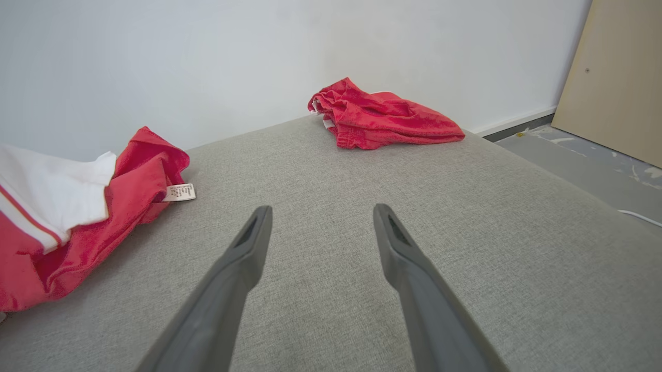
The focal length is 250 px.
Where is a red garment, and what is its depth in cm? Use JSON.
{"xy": [378, 119], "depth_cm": 29.0}
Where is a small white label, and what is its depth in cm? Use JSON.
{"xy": [180, 191], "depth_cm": 26.4}
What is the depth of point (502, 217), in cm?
20.6
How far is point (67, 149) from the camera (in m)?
0.50
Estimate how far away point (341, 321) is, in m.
0.16
